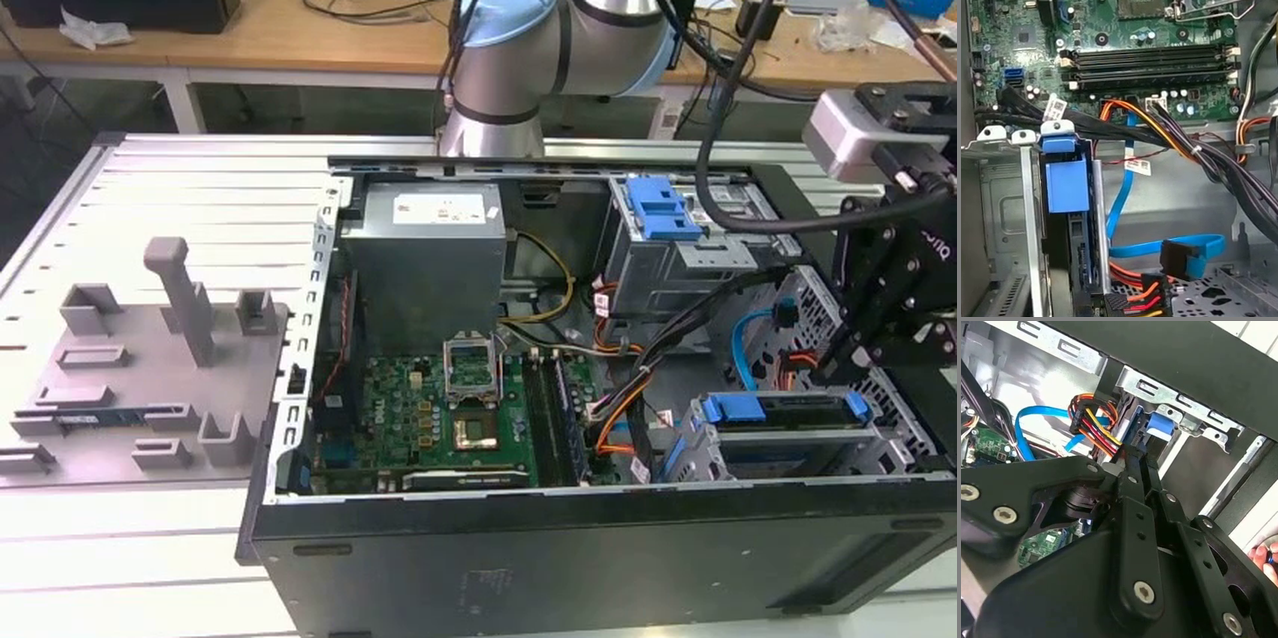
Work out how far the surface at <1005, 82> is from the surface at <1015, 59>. Roughly 25 mm
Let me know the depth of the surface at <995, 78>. Roughly 310 mm
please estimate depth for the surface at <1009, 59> Roughly 313 mm
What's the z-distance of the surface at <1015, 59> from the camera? Roughly 314 mm
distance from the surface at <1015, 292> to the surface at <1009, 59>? Roughly 205 mm
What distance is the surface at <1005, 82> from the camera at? Roughly 306 mm
